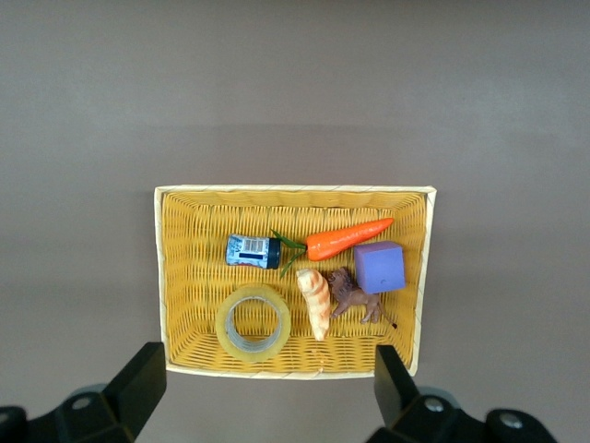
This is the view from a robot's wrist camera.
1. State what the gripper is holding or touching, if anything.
The gripper is not holding anything.
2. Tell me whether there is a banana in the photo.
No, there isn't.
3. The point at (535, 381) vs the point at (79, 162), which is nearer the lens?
The point at (79, 162)
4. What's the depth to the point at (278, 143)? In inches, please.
~21.3 inches
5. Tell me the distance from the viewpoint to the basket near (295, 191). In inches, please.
~19.2 inches
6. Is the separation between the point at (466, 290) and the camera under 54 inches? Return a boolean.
True
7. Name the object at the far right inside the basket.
It is a purple block.
